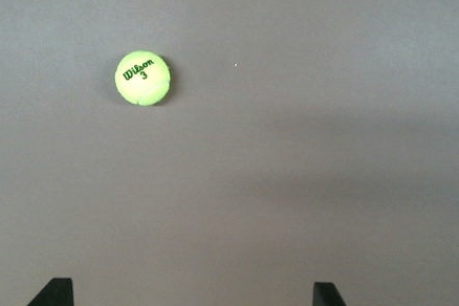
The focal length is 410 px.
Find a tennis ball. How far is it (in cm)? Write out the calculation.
Location: (143, 73)
Edge pixels: (115, 78), (170, 78)
Span in the image = 170 − 115 = 55 px
Real span ≈ 6.7 cm
Distance = focal length × real span / span in the image = 410 × 6.7 / 55 = 49.9 cm
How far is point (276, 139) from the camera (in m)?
0.571
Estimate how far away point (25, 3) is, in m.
0.534
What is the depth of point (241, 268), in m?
0.606
